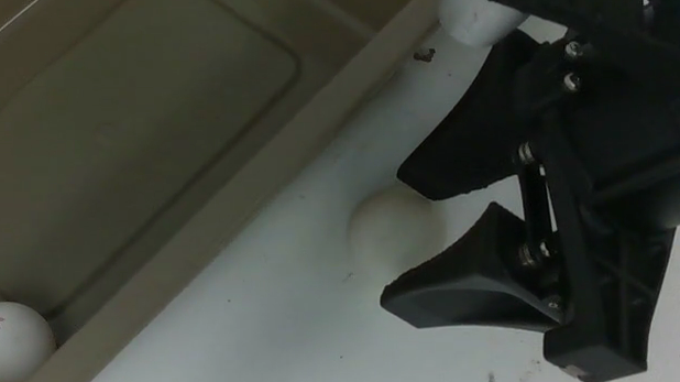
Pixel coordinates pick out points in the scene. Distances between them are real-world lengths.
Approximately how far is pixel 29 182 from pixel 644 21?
28.6cm

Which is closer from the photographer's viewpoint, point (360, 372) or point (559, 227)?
point (559, 227)

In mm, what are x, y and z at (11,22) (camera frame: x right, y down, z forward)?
(-164, -85, 485)

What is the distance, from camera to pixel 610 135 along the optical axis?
0.913 ft

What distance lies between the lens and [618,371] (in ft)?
0.911

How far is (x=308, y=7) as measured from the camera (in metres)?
0.490

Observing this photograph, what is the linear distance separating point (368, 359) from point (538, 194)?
13.2 cm

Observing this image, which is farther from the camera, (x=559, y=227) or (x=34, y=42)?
(x=34, y=42)

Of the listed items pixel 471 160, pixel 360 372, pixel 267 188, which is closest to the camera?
pixel 267 188

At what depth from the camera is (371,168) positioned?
1.474ft

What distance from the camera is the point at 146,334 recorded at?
40.9cm

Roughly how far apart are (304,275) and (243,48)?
0.122 m

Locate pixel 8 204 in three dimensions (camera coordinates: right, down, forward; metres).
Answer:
(-0.151, 0.006, 0.438)

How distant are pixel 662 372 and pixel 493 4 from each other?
21.4cm

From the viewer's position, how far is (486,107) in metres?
0.352

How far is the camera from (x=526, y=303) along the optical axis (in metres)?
0.301

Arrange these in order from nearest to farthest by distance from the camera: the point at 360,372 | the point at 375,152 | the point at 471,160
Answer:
the point at 471,160
the point at 360,372
the point at 375,152

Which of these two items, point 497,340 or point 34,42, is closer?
point 497,340

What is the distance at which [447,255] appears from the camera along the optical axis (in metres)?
0.324

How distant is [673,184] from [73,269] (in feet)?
0.831

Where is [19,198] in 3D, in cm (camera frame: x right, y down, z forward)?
(-14.6, 0.3, 44.0)

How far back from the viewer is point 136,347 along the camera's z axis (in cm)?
40.7
